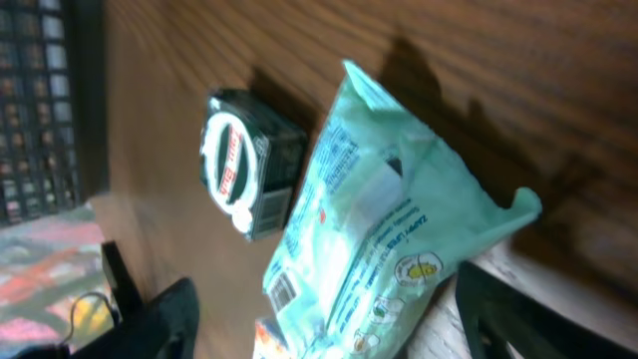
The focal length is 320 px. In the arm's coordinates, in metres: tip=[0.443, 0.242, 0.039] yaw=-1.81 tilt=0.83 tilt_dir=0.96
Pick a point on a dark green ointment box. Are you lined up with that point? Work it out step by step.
Dark green ointment box: at (253, 143)
Where the gripper would land if it went straight down: (349, 280)
Gap right in the picture ≈ -0.069 m
Gap up in the picture ≈ 0.042 m
Picture right, in the arm's axes = (cos(yaw), sin(yaw)) = (cos(-1.81), sin(-1.81)) = (-0.237, -0.972)
Picture up, in the arm's axes = (-sin(yaw), cos(yaw)) = (0.972, -0.237)
Move = gap right · picture right + gap up · picture up = -0.069 · (-0.237, -0.972) + 0.042 · (0.972, -0.237) = (0.057, 0.057) m
Goal = tip + move = (0.443, 0.242) + (0.057, 0.057) = (0.500, 0.299) m
Distance to move = √(0.057² + 0.057²) = 0.081 m
Lined up (within 0.02 m)? 0.081 ≥ 0.02, so no
